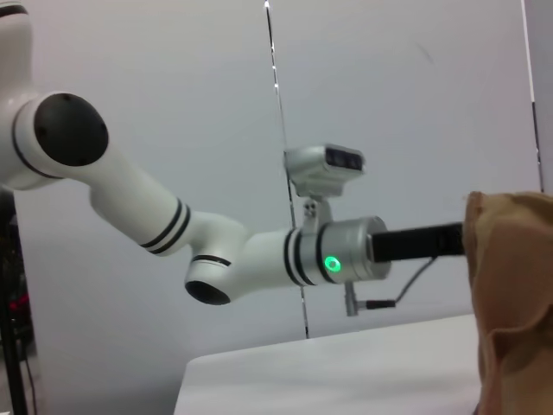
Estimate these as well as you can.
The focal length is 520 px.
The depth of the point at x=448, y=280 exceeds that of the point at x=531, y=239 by 22.9 inches.
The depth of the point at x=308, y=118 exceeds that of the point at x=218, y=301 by 9.4 inches.
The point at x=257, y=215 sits 33.5 inches from the camera.
